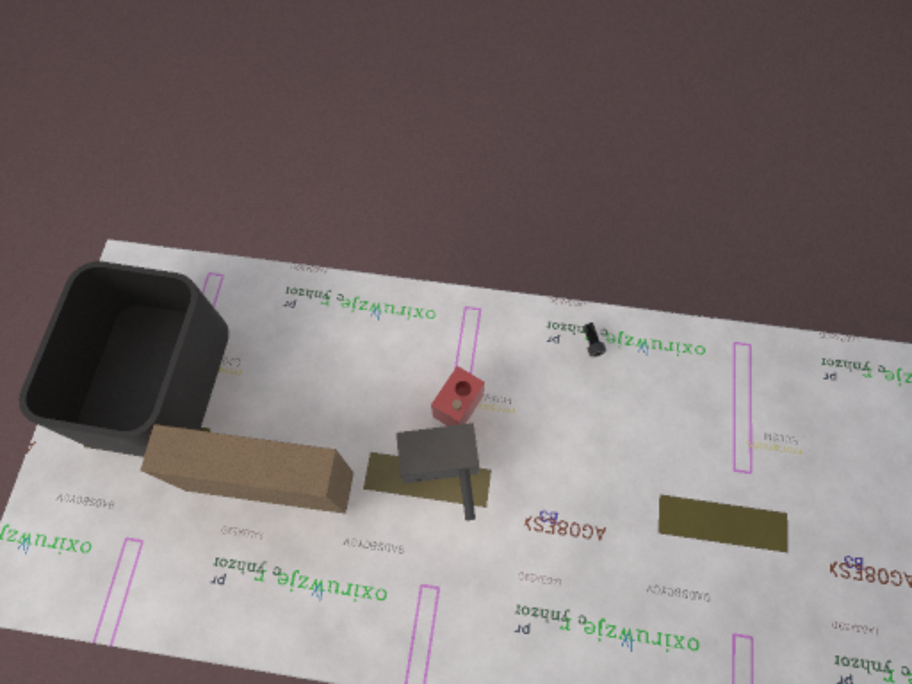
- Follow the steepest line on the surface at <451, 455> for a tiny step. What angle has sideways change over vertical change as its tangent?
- ~90°.
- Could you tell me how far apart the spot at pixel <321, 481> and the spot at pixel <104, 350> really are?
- ~420 millimetres.
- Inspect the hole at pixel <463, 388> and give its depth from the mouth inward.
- ~26 millimetres.
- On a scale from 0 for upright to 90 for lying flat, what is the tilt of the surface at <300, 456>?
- ~90°.
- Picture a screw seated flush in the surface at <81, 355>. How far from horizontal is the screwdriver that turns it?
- ~0°.
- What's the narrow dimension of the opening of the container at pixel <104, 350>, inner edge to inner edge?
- ~155 millimetres.
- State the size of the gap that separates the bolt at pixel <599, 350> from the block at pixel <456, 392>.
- ~155 millimetres.
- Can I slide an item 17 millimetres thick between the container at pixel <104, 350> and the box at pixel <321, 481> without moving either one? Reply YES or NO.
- NO.
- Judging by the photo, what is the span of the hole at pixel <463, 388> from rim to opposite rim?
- ~21 millimetres.
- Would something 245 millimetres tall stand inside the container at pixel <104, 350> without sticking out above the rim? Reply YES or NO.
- NO.
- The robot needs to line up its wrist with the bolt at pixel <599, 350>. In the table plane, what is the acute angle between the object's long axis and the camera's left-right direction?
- ~76°.
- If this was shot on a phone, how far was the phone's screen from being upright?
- ~68°.
